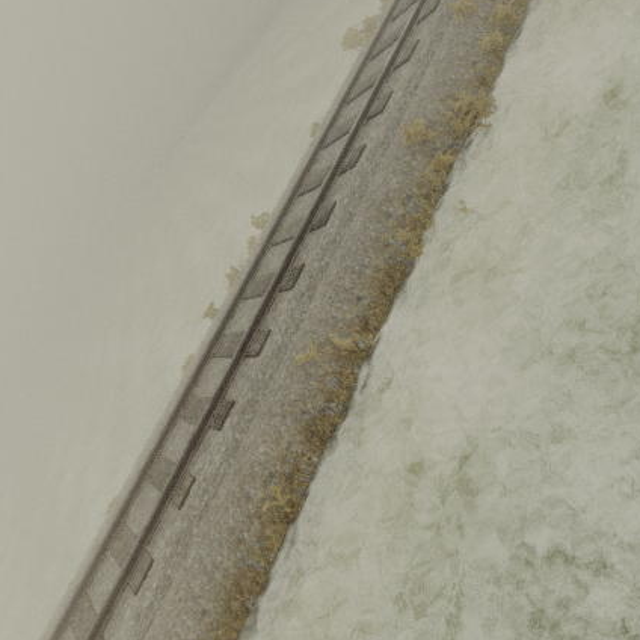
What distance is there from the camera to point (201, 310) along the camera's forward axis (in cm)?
1717

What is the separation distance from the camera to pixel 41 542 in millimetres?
16559

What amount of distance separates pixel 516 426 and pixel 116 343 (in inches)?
956

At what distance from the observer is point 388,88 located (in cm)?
1089

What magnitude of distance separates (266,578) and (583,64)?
901 centimetres

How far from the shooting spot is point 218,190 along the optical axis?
26.1 metres

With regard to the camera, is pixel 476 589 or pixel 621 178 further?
pixel 621 178

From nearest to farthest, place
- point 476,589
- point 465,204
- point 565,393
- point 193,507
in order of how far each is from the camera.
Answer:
point 476,589 → point 565,393 → point 193,507 → point 465,204

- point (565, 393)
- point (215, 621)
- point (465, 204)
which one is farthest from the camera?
point (465, 204)

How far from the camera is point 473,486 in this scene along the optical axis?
549 cm

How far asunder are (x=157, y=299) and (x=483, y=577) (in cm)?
2166

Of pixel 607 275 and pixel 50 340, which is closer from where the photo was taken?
pixel 607 275

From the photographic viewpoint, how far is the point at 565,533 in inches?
180

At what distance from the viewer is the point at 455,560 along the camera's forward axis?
5.11 metres

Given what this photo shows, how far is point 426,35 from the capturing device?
35.8ft

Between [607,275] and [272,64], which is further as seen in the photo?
[272,64]

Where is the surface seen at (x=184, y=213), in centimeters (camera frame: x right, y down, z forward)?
(-885, -674, 3099)

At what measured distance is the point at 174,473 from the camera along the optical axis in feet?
25.3

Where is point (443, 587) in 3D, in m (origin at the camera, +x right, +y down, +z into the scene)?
(1.27, 2.83, 5.02)

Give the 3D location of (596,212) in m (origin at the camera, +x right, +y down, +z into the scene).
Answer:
(3.33, -1.28, 6.56)

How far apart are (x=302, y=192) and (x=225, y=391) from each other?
5.19 m

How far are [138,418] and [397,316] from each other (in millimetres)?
11673

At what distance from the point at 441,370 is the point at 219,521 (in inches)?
149
